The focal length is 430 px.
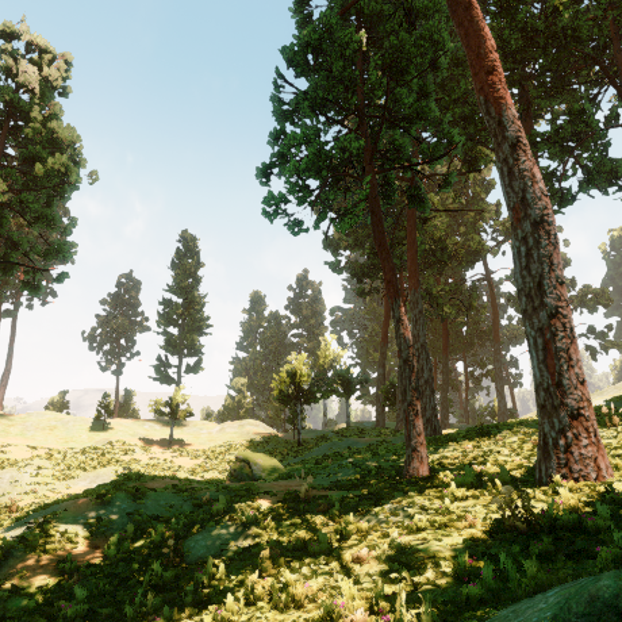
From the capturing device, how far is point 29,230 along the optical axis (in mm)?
40270

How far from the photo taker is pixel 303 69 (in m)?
16.0

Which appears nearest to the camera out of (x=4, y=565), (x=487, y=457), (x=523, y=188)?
(x=4, y=565)

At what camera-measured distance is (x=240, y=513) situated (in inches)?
450

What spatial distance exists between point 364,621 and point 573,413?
7.39 metres

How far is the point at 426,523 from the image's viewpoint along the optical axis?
9058 millimetres

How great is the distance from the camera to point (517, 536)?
7.74 meters

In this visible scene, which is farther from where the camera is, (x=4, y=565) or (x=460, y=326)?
(x=460, y=326)

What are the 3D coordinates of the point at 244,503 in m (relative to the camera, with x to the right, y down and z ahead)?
(-1.83, 5.15, 11.33)

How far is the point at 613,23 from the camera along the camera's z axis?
2506cm

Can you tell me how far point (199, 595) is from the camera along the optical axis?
808 centimetres

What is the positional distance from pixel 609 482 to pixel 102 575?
1143 cm

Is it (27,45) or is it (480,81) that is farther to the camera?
(27,45)

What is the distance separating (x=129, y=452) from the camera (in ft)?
96.2

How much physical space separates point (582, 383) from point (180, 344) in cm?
4799

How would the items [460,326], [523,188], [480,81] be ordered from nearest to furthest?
1. [523,188]
2. [480,81]
3. [460,326]

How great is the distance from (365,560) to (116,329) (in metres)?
62.0

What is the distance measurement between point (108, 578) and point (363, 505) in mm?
6498

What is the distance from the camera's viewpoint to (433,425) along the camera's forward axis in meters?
24.2

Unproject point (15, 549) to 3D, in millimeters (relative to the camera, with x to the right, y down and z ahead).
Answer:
(-7579, 6112, 10295)

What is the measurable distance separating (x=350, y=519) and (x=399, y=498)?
139 cm

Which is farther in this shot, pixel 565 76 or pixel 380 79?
pixel 565 76

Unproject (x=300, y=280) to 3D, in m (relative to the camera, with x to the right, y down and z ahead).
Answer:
(-2.07, -5.01, 72.73)
